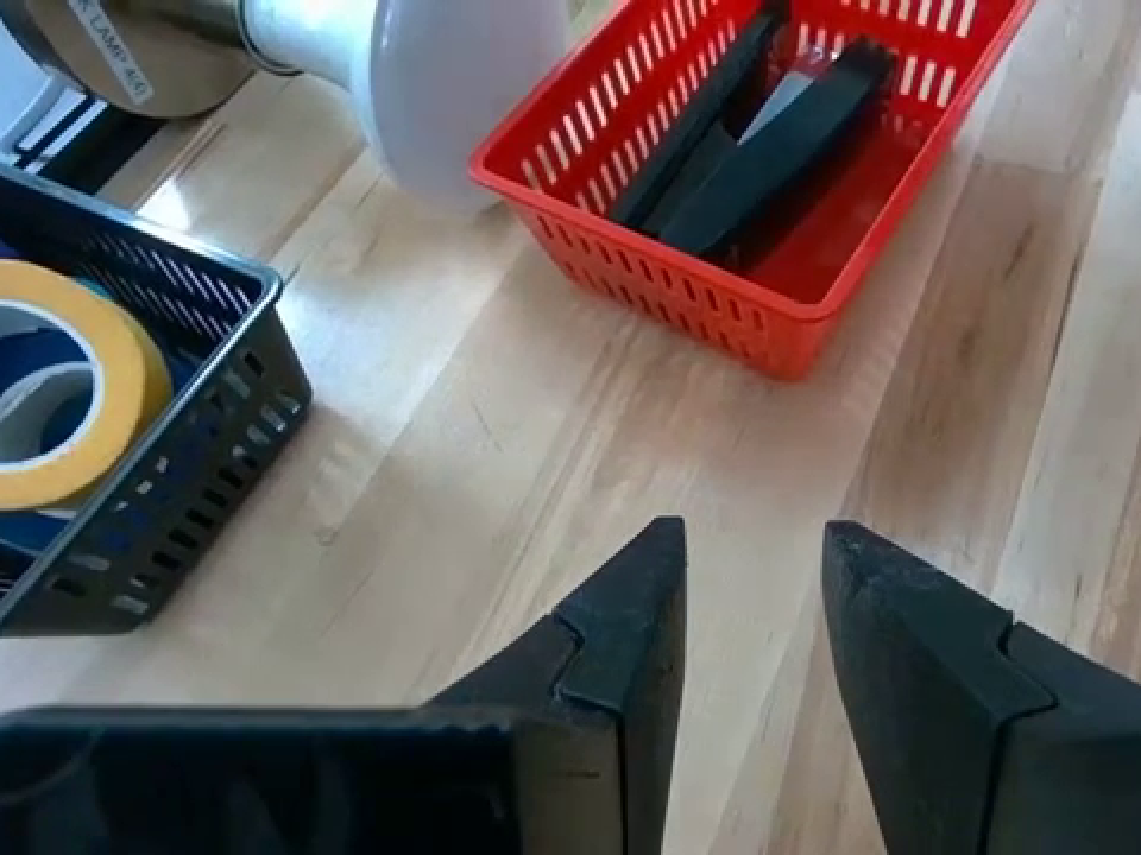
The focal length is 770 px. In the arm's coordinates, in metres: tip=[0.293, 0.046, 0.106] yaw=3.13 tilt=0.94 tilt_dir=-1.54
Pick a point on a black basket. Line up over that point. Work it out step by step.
Black basket: at (96, 585)
Going straight down, the gripper lands at: (752, 732)
Offset right in the picture: about -0.166 m
Offset up in the picture: about 0.032 m
Picture right, in the arm's axes = (cos(yaw), sin(yaw)) = (cos(3.13), sin(3.13)) = (-1.000, 0.012)
Picture up, in the arm's axes = (-sin(yaw), cos(yaw)) = (-0.012, -1.000)
Move = offset right * picture right + offset up * picture up = -0.166 * (-1.000, 0.012) + 0.032 * (-0.012, -1.000) = (0.166, -0.034) m
Target = tip + move = (0.293, 0.046) + (0.166, -0.034) = (0.459, 0.012) m
Length of the move = sqrt(0.166^2 + (-0.034)^2) = 0.169 m
Lined up before moving (within 0.02 m)? 0.169 >= 0.02, so no
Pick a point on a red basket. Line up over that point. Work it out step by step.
Red basket: at (562, 155)
Going straight down, the gripper lands at: (752, 732)
Offset right in the picture: about -0.053 m
Offset up in the picture: about 0.167 m
Picture right, in the arm's axes = (cos(yaw), sin(yaw)) = (cos(3.13), sin(3.13)) = (-1.000, 0.012)
Picture up, in the arm's axes = (-sin(yaw), cos(yaw)) = (-0.012, -1.000)
Move = offset right * picture right + offset up * picture up = -0.053 * (-1.000, 0.012) + 0.167 * (-0.012, -1.000) = (0.051, -0.168) m
Target = tip + move = (0.293, 0.046) + (0.051, -0.168) = (0.344, -0.122) m
Length of the move = sqrt(0.051^2 + (-0.168)^2) = 0.176 m
Lined up before moving (within 0.02 m)? 0.176 >= 0.02, so no
